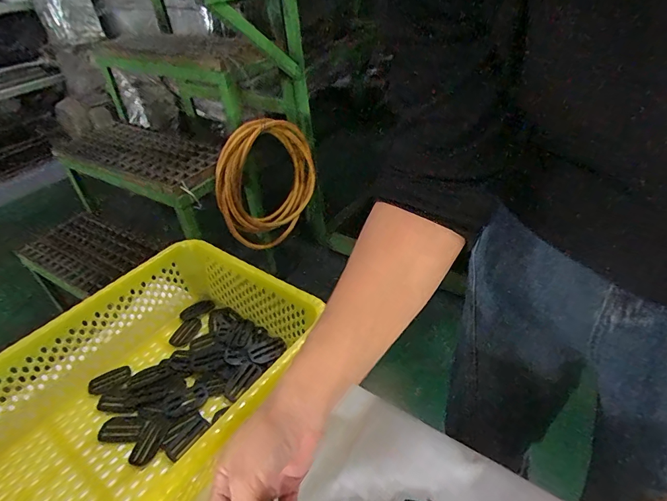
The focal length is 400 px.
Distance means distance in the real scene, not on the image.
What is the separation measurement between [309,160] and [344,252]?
0.407 m

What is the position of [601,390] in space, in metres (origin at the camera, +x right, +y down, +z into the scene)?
(0.280, 0.146, 0.422)

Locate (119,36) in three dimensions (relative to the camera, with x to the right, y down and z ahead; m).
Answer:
(-0.968, -0.968, 1.825)

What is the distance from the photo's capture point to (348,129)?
1404 millimetres

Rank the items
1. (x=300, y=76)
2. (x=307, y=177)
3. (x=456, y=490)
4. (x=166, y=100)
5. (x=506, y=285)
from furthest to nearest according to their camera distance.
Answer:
(x=166, y=100)
(x=307, y=177)
(x=300, y=76)
(x=506, y=285)
(x=456, y=490)

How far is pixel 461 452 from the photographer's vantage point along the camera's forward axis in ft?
1.258

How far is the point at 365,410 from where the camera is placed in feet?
1.378

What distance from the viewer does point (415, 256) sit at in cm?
32.2

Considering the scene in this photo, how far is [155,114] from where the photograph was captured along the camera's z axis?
70.47 inches

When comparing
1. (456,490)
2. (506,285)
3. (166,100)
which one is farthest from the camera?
(166,100)

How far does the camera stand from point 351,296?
32.0 centimetres

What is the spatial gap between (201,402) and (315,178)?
100.0 cm

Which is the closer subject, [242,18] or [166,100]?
[242,18]

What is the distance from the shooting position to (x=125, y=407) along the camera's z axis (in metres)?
0.438

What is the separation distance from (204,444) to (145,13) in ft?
8.039

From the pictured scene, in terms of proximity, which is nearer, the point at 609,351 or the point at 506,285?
the point at 609,351

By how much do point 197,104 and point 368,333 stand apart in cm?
171.7

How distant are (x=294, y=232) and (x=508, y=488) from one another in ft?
3.674

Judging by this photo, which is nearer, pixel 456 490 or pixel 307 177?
pixel 456 490

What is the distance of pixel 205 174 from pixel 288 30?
48.2 centimetres

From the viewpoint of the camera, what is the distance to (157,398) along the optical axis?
443 mm

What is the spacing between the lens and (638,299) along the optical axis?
1.085 ft

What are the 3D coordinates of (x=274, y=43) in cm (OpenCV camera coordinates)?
(-16.4, -57.6, 112.4)
